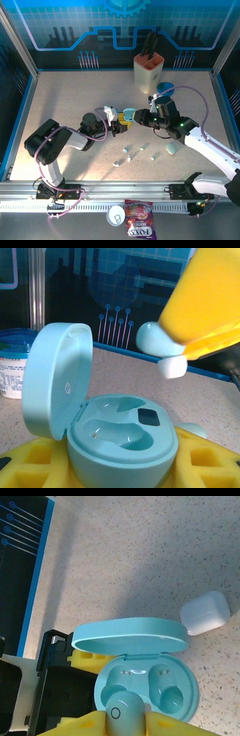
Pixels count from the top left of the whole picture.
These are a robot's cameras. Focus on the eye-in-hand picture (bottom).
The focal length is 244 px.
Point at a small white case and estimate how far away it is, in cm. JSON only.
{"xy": [205, 613], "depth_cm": 28.5}
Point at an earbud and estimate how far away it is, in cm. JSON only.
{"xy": [124, 722], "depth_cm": 8.5}
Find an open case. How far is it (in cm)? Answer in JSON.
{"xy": [146, 685], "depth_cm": 12.6}
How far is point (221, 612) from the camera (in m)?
0.27
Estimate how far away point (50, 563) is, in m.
0.65
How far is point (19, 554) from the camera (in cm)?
70.8
